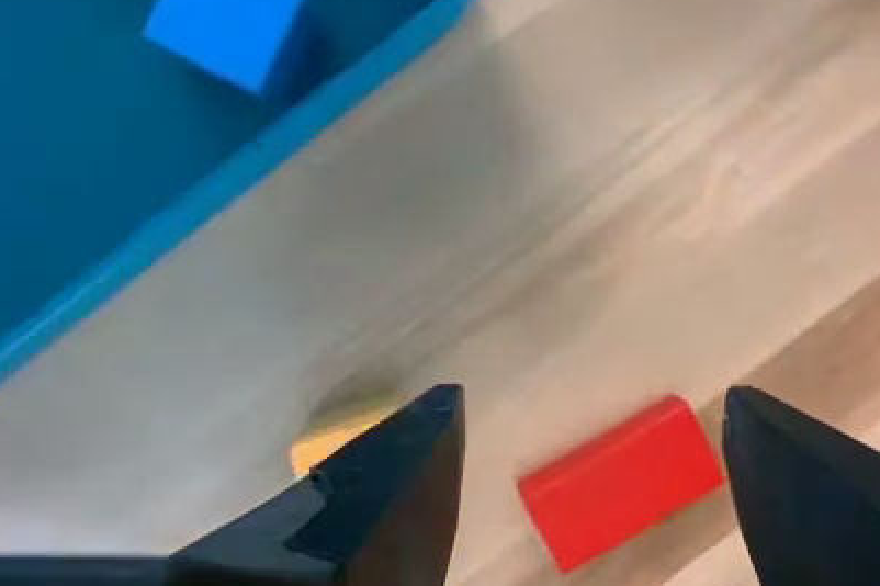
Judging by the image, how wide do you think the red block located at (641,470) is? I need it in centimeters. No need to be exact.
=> Approximately 3 cm.
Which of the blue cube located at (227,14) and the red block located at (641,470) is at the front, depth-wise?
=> The blue cube, it seems.
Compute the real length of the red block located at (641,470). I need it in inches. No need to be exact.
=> 2 in.
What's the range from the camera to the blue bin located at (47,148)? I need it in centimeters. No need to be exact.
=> Its depth is about 20 cm.
